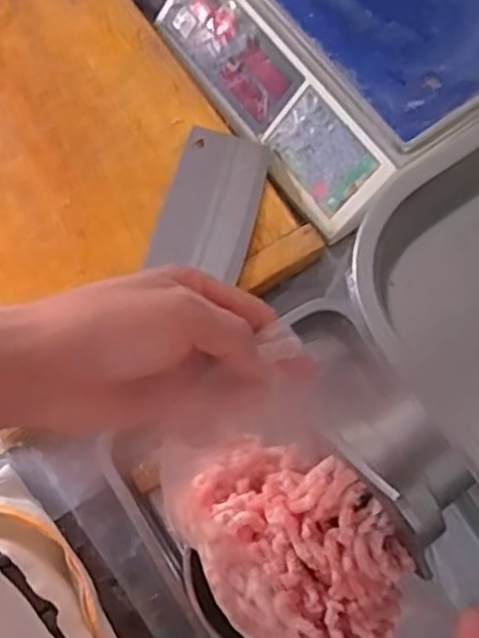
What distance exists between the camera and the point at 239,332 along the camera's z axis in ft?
1.11

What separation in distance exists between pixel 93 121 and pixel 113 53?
9.5cm

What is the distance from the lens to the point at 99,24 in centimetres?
79.2

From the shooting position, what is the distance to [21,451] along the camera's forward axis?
2.187ft

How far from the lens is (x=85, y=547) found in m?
0.64

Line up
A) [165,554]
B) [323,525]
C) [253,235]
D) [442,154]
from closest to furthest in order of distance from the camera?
[442,154] → [323,525] → [165,554] → [253,235]

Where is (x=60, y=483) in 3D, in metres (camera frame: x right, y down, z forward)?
(-0.176, 0.162, 0.650)

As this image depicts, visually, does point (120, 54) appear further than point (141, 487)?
Yes

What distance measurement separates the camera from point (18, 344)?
0.986 feet

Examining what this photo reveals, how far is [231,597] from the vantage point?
0.44 meters

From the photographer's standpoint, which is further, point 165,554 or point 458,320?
point 165,554

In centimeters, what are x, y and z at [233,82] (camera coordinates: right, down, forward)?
(-0.8, -26.2, 76.4)

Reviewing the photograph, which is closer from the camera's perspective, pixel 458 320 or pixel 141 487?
pixel 458 320

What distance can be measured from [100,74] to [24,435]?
410 mm

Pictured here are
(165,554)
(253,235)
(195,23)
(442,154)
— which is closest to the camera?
(442,154)

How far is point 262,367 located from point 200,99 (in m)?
0.48

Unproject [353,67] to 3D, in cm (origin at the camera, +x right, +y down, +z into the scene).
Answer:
(11.1, -24.8, 68.8)

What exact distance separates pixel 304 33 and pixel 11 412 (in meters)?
0.53

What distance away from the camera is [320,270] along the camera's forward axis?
2.375ft

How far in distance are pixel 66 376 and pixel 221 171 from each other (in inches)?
17.78

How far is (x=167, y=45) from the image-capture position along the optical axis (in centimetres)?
79.8

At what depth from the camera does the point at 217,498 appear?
1.523 ft
